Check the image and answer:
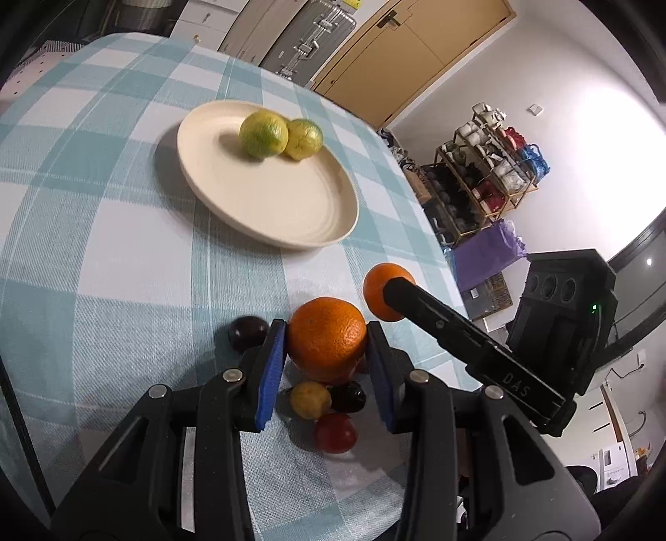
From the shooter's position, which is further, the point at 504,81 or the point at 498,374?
the point at 504,81

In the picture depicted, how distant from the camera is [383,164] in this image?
0.502 meters

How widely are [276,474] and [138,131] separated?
300 mm

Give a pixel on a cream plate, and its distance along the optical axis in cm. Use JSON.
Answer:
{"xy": [291, 217], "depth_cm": 23.9}

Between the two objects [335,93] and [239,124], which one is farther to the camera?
[335,93]

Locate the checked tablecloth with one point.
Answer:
(104,250)

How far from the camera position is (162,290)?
0.445 ft

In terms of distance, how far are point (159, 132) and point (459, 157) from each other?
1.896 metres

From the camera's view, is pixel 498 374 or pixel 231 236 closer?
pixel 498 374

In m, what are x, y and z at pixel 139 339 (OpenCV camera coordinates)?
(-0.107, 0.045, 0.112)

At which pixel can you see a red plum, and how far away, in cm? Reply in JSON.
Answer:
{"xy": [335, 433], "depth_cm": 13.3}

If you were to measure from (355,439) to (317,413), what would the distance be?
3.3 centimetres

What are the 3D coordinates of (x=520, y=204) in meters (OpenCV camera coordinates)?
(1.375, -0.402, 1.407)

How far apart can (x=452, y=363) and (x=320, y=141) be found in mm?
330

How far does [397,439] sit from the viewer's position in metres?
0.184

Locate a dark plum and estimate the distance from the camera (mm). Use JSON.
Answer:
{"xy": [350, 396], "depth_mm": 156}

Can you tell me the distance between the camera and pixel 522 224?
4.586 feet

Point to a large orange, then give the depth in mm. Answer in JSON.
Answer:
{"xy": [327, 336], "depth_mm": 113}

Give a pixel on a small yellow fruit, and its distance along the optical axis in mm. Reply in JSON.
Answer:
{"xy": [310, 400], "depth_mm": 139}

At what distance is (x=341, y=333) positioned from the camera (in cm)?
11.5

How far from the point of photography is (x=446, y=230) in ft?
5.446

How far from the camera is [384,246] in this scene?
1.074ft

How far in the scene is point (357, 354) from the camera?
0.118 meters
